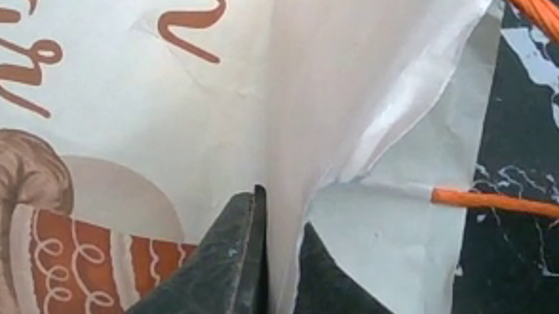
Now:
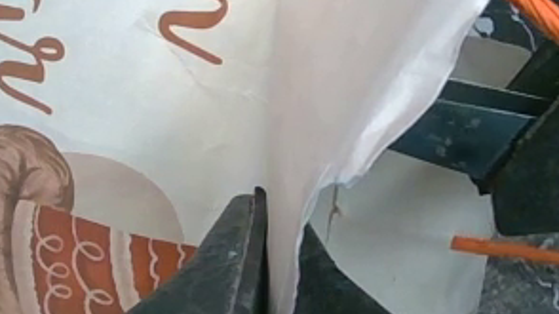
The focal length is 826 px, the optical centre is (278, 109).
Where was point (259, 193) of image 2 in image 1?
moved
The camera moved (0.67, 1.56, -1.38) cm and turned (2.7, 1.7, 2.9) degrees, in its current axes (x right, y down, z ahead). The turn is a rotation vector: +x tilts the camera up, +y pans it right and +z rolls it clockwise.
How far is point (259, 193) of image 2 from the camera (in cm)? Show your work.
Match in image 1: it moved, so can't triangulate
Estimated depth ≈ 13.7 cm
